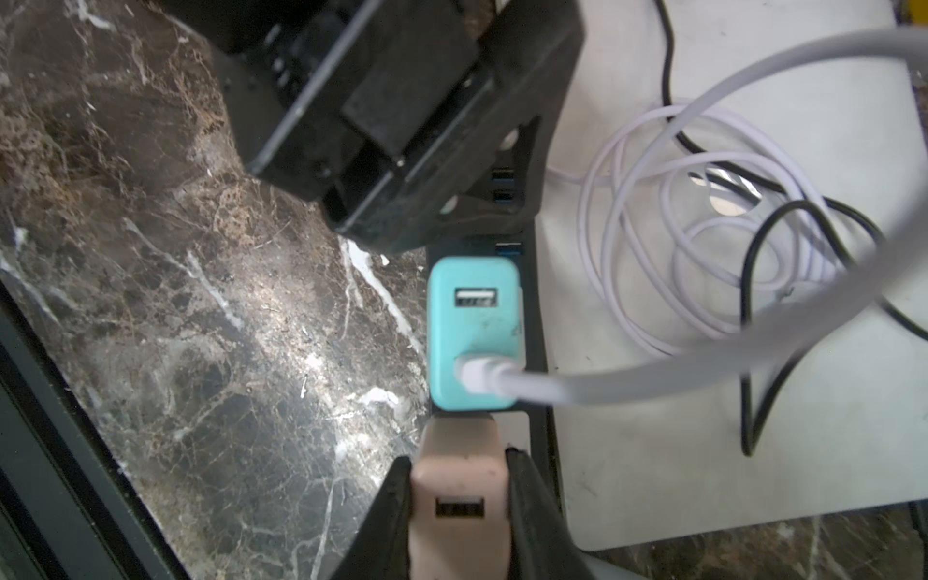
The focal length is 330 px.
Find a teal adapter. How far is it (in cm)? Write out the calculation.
Location: (475, 288)
Opposite edges: (427, 333), (522, 333)
Size in the image = 522 - 427 = 95 px
Actual size ≈ 2.8 cm
Depth = focal length * actual size / size in the image = 330 * 2.8 / 95 = 9.7 cm
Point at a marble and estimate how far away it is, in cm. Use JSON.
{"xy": [233, 337], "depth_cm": 16.6}
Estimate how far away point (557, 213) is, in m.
0.16
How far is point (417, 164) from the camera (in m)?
0.07
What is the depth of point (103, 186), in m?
0.17
